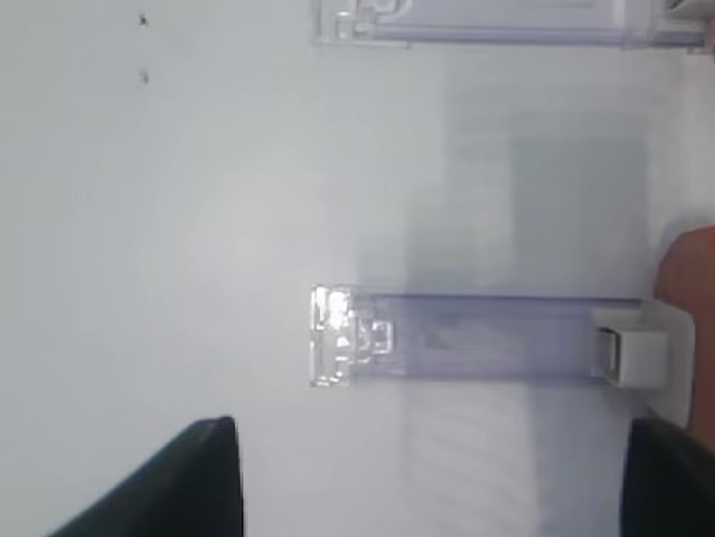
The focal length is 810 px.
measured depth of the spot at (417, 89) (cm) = 30.7
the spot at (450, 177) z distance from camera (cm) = 30.9
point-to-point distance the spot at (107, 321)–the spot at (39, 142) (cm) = 7.1
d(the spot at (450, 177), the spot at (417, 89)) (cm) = 3.6
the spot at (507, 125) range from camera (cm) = 30.6
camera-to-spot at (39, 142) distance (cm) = 31.8
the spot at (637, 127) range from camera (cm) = 30.3
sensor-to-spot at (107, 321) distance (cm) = 32.3
